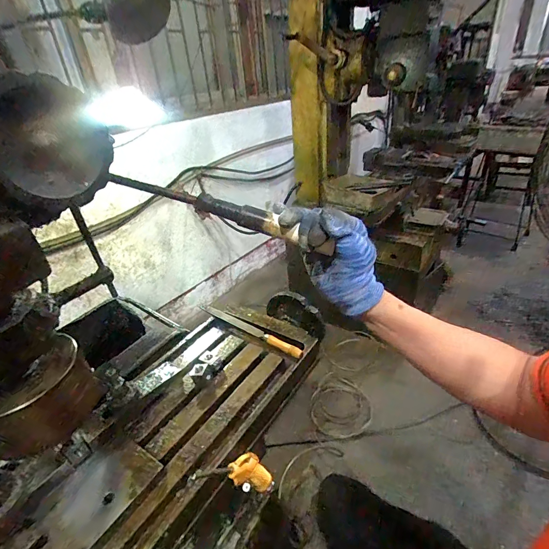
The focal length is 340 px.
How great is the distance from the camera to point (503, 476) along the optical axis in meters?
1.23

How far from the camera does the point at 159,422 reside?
523 millimetres

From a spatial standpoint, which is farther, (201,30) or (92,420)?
(201,30)

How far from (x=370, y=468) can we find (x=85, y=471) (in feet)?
3.93

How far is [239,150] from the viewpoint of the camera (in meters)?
2.18

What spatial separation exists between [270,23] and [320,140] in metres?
0.92

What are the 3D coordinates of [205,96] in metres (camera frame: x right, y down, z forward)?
(-0.381, -0.981, 1.850)

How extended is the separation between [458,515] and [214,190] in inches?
75.91

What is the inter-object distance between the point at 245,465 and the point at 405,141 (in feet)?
4.58

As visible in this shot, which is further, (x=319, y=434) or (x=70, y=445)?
(x=319, y=434)

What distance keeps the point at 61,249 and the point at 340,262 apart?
1.50 metres

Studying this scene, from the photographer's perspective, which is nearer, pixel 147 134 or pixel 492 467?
pixel 492 467

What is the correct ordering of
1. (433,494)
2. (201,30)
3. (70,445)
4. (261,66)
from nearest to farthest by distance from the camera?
(70,445) < (433,494) < (201,30) < (261,66)

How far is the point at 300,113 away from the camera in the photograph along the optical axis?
1.63 metres

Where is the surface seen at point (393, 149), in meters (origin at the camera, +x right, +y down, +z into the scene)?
(0.529, -0.555, 1.487)

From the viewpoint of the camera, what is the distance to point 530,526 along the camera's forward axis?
1.11m

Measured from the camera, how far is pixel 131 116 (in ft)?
5.76

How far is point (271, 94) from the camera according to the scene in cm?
242.2

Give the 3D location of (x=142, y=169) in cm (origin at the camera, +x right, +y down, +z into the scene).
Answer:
(-76.2, -60.4, 193.0)

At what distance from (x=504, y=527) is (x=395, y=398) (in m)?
0.53

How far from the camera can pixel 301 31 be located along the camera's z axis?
52.82 inches

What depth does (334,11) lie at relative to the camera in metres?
1.09

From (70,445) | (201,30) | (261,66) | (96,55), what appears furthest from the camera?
(261,66)
